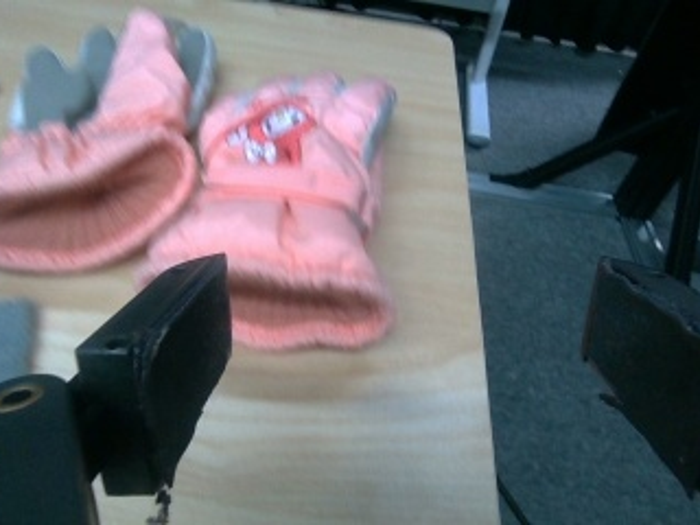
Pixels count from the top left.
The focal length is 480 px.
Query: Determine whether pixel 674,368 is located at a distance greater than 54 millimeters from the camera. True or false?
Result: true
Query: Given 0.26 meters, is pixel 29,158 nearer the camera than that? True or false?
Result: true
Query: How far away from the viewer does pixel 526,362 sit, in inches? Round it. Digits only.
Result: 37
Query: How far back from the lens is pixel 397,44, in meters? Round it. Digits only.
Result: 0.42
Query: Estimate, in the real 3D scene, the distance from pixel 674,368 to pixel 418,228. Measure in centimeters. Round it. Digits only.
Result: 20
